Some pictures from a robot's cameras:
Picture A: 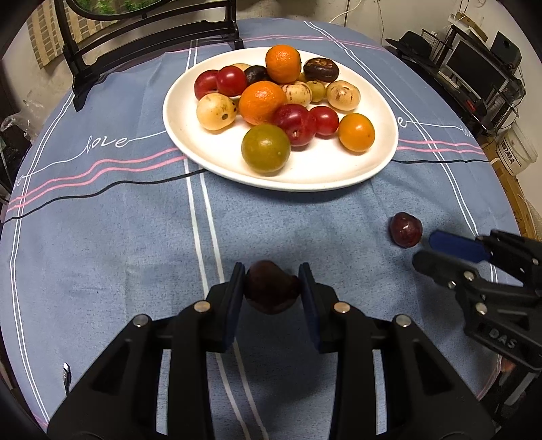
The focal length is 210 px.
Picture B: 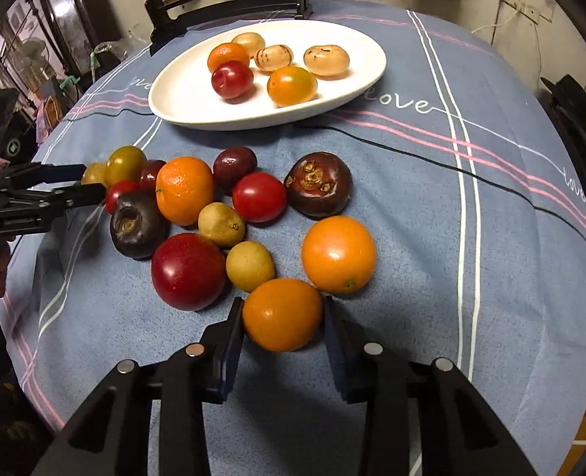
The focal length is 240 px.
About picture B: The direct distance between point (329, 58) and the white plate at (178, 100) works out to 16.3cm.
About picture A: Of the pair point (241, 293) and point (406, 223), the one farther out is point (406, 223).
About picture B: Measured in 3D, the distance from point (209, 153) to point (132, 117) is 16.3cm.
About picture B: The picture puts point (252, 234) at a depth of 14.7cm.
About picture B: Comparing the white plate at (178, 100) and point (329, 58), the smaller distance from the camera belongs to point (329, 58).
